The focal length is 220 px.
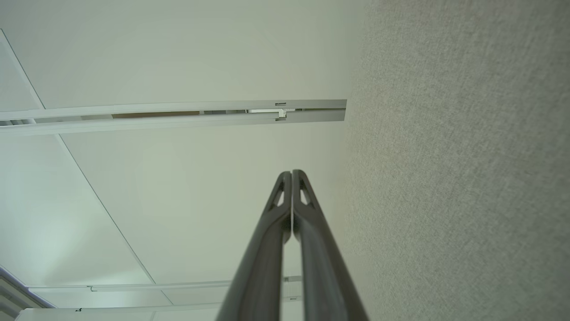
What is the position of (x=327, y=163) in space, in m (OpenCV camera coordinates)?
(0.170, 0.016, 0.850)

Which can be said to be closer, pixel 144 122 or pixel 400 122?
pixel 400 122

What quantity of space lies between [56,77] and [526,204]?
1034mm

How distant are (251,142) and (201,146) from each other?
0.593 ft

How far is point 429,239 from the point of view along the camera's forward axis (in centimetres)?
18.5

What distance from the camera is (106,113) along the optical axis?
715 mm

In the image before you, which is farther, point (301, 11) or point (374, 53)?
point (301, 11)

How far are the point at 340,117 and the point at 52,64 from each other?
0.914 m

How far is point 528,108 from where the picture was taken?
10.9cm

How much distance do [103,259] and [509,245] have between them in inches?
58.67

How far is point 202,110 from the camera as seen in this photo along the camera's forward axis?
0.732m

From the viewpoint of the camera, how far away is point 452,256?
6.37 inches

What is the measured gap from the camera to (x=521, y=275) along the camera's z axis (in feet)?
0.379

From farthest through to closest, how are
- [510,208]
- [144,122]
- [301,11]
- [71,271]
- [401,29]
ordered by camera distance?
[71,271], [144,122], [301,11], [401,29], [510,208]

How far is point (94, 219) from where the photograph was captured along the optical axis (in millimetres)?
940

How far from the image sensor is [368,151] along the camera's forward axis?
0.984 ft

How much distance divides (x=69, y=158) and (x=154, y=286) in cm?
85.0

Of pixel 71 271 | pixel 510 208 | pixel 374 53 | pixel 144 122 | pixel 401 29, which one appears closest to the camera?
pixel 510 208

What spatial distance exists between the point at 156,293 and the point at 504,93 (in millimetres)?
1657

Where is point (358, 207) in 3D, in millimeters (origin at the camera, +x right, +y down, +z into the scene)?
(117, 74, 341)

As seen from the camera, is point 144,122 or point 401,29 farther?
point 144,122

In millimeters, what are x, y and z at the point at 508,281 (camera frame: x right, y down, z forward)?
(134, 72, 122)

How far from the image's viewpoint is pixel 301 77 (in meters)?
0.678
